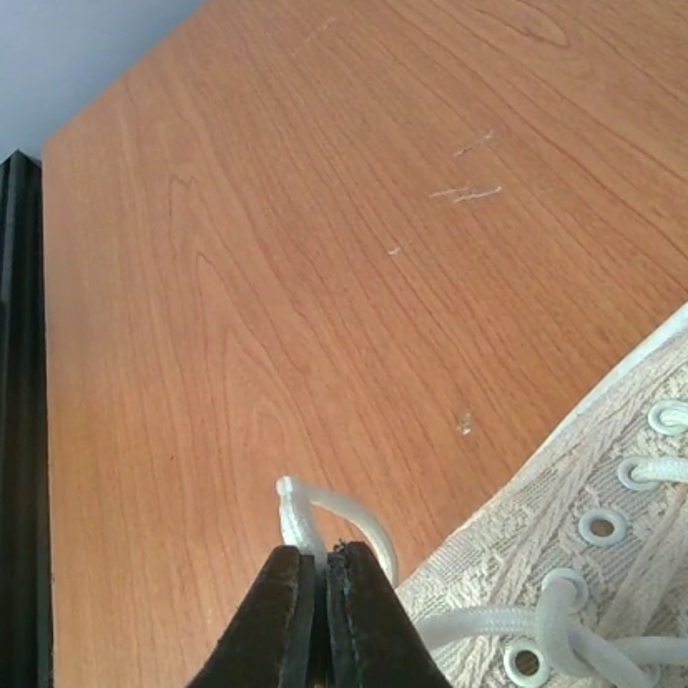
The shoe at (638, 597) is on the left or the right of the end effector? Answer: right
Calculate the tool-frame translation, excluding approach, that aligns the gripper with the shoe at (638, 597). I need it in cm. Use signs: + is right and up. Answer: 6.0, -2.3
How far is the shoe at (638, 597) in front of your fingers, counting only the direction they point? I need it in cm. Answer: 1.9
